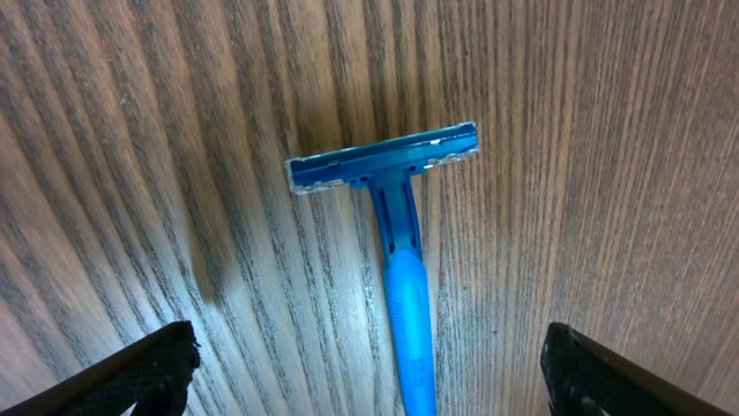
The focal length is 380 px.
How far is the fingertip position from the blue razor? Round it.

5 centimeters

